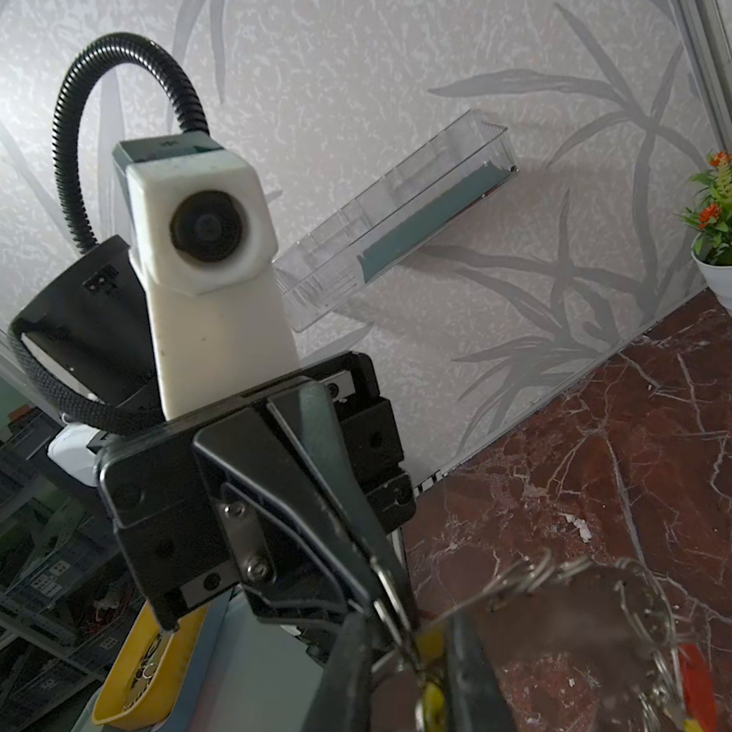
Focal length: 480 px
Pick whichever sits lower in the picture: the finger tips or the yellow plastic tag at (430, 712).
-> the yellow plastic tag at (430, 712)
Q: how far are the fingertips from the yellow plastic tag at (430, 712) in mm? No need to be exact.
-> 27 mm
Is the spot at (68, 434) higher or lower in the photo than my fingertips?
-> higher
